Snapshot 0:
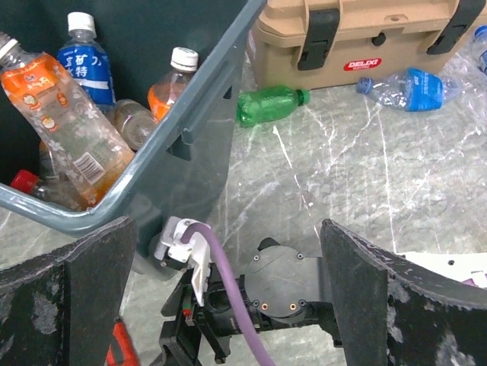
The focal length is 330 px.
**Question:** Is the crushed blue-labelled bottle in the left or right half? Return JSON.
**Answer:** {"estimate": "right"}

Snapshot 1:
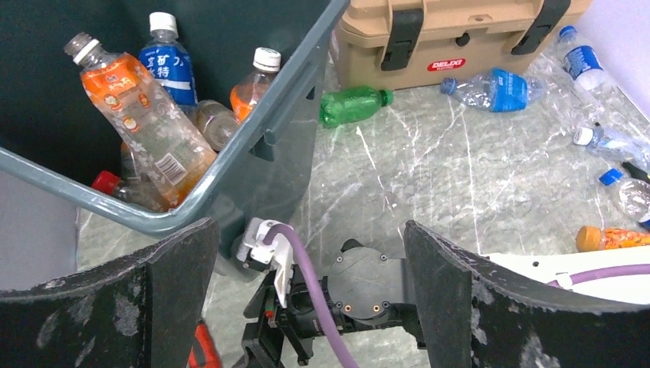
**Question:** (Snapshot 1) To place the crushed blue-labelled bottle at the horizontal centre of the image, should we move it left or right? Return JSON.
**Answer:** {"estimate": "left"}

